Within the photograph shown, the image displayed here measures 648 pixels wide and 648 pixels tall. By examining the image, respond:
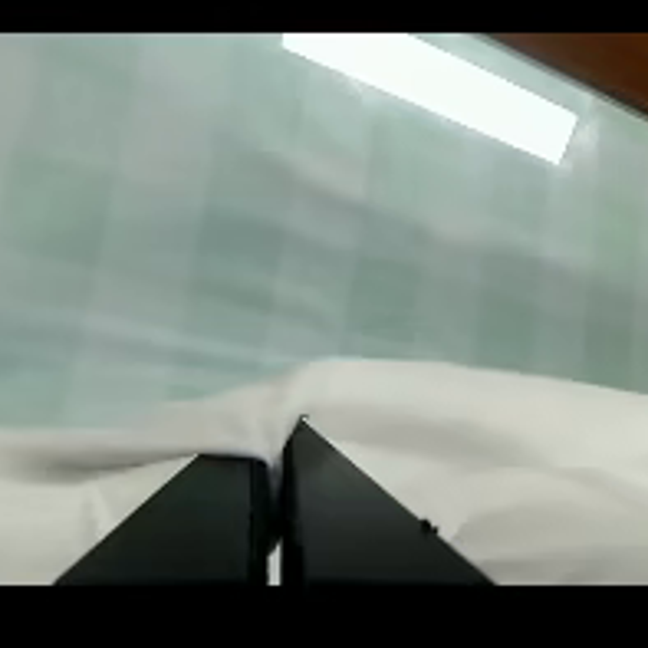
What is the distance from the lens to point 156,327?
0.316 metres

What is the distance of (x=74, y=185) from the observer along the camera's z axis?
1.016 ft

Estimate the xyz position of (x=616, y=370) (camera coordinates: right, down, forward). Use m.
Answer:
(0.164, 0.026, 0.452)

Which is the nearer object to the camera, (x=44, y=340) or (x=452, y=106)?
(x=44, y=340)

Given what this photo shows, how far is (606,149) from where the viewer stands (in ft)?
1.531

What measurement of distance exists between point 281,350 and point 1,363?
0.117 m

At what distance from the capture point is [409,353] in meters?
0.383

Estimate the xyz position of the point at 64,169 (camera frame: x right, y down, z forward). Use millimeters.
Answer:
(-103, -61, 309)

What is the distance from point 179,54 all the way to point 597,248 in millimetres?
259

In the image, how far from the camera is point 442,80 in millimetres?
412

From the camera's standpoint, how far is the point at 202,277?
1.082ft

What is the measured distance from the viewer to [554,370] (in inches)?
16.99

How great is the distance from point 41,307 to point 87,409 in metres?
0.043

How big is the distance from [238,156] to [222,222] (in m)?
0.031

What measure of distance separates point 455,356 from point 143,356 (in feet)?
0.530

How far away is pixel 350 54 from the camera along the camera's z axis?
0.383 metres

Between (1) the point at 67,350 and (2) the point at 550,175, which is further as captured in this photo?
(2) the point at 550,175

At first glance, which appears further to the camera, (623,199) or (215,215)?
(623,199)

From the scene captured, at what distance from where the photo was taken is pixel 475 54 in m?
0.426

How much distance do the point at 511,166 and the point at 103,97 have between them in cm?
22.0

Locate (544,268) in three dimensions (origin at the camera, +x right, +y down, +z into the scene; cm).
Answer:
(11.9, -3.0, 43.5)
